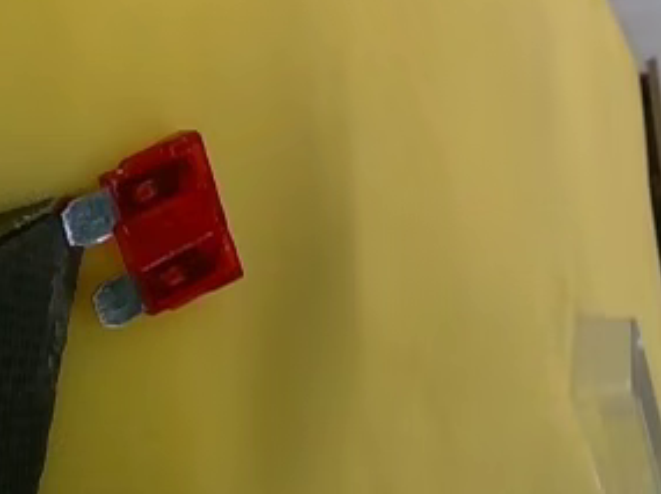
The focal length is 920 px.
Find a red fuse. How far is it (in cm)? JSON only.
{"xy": [156, 202], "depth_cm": 10.6}
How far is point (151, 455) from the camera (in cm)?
10.8
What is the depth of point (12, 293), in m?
0.077
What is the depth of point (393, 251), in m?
0.190
